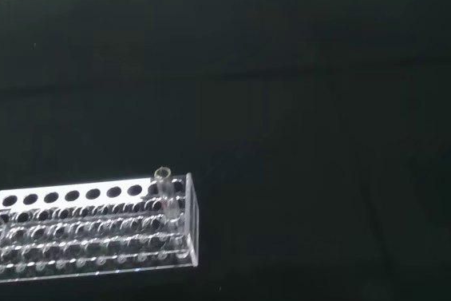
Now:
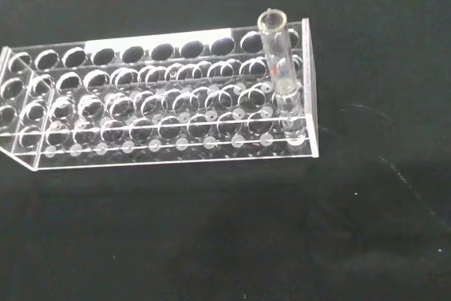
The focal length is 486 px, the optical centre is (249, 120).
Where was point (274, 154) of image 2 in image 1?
[167, 264]
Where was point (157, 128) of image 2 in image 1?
[84, 248]
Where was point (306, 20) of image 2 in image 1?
[190, 174]
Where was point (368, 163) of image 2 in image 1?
[229, 268]
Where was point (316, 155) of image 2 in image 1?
[196, 264]
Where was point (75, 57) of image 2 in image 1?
[30, 198]
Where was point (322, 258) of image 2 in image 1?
out of view
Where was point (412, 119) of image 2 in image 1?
[259, 239]
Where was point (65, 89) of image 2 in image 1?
[20, 221]
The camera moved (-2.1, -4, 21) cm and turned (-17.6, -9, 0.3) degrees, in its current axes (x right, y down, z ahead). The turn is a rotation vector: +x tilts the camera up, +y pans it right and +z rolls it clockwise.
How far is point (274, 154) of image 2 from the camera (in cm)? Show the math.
Match in image 1: (167, 264)
Lens distortion: small
Corrected for the turn = (167, 264) rotated by (17.6, 9, -0.3) degrees = (247, 110)
Parallax in y = 110 - 154 = -44 px
Pixels from centre = 110 - 120 = -10 px
Depth = (focal length * move down - pixels from centre * move ahead) / parallax = (486 * (-4) - (-10) * 21) / (-44) = (-1944 - (-210)) / (-44) = -1734 / (-44) = 39.4 cm
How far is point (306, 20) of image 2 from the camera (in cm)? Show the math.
Match in image 1: (190, 174)
Lens distortion: small
Corrected for the turn = (190, 174) rotated by (17.6, 9, -0.3) degrees = (267, 23)
Parallax in x = 267 - 306 = -39 px
Pixels from centre = 267 - 249 = 18 px
Depth = (focal length * move right - pixels from centre * move ahead) / parallax = (486 * (-2.1) - 18 * 21) / (-39) = (-1020.6 - 378) / (-39) = -1398.6 / (-39) = 35.9 cm
